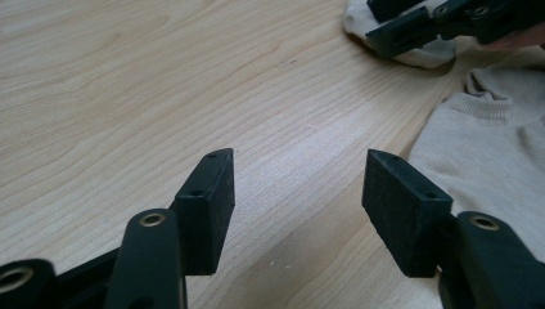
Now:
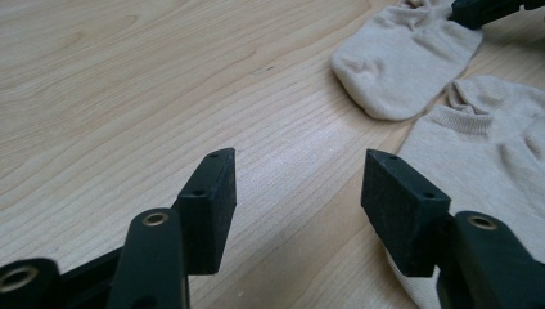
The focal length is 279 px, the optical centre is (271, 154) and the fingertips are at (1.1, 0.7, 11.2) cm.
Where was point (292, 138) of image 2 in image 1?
[317, 124]
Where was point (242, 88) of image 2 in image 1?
[267, 79]
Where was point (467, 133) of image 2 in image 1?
[486, 118]
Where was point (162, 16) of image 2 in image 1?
[191, 16]
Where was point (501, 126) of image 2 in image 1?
[520, 111]
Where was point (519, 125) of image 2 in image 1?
[538, 110]
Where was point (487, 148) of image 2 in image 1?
[507, 132]
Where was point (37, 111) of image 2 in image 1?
[84, 102]
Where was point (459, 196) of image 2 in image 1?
[479, 176]
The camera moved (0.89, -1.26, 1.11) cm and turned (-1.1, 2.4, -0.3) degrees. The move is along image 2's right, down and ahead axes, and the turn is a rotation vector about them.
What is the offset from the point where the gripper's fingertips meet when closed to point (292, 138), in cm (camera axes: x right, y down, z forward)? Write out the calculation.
In image 1: (317, 124)
Lens distortion: small
With the camera's turn undone = (317, 124) rotated by (1.1, -2.4, 0.3) degrees = (305, 119)
Disparity in y = 119 - 138 = -19 px
Pixels from centre = 119 - 154 = -35 px
Depth = (focal length * move down - pixels from centre * move ahead) / disparity = (279 * (-1.26) - (-35) * 1.11) / (-19) = (-351.54 - (-38.85)) / (-19) = -312.69 / (-19) = 16.5 cm
Right of the camera = (x - centre x) * depth / focal length = (292 - 271) * 16.5 / 279 = 1.2 cm
Down from the camera = (y - centre y) * depth / focal length = (138 - 154) * 16.5 / 279 = -0.9 cm
Offset = (right, down, depth) - fingertips = (1.2, -0.9, 16.5) - (1.1, 0.7, 11.2) = (0.1, -1.6, 5.3) cm
Between the fingers? no
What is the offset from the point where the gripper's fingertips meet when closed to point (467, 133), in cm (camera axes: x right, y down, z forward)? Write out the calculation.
In image 1: (486, 118)
Lens distortion: small
With the camera's turn undone = (486, 118) rotated by (1.1, -2.4, 0.3) degrees = (469, 115)
Disparity in y = 115 - 133 = -18 px
Pixels from centre = 115 - 154 = -39 px
Depth = (focal length * move down - pixels from centre * move ahead) / disparity = (279 * (-1.26) - (-39) * 1.11) / (-18) = (-351.54 - (-43.29)) / (-18) = -308.25 / (-18) = 17.1 cm
Right of the camera = (x - centre x) * depth / focal length = (467 - 271) * 17.1 / 279 = 12.0 cm
Down from the camera = (y - centre y) * depth / focal length = (133 - 154) * 17.1 / 279 = -1.3 cm
Offset = (right, down, depth) - fingertips = (12.0, -1.3, 17.1) - (1.1, 0.7, 11.2) = (10.9, -2.0, 5.9) cm
Between the fingers? no
